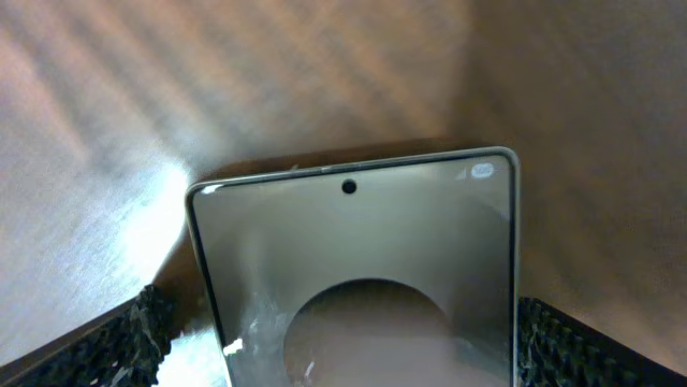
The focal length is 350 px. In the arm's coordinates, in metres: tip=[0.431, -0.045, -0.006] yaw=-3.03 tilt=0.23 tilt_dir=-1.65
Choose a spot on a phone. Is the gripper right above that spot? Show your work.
Phone: pixel (356, 253)
Where the gripper would land: (342, 314)
Error right in the image ≈ 0.003 m
Error up in the image ≈ 0.019 m
Image right, in the arm's axes = (cos(yaw), sin(yaw)) = (cos(-3.03), sin(-3.03)) = (-0.994, -0.111)
Image up, in the arm's axes = (-sin(yaw), cos(yaw)) = (0.111, -0.994)
Move = error right × image right + error up × image up = 0.003 × (-0.994, -0.111) + 0.019 × (0.111, -0.994) = (-0.001, -0.019) m
Target = tip + move = (0.431, -0.045) + (-0.001, -0.019) = (0.430, -0.064) m
Distance to move = √((-0.001)² + (-0.019)²) = 0.019 m
Lined up (within 0.02 m)? 0.019 < 0.02, so yes
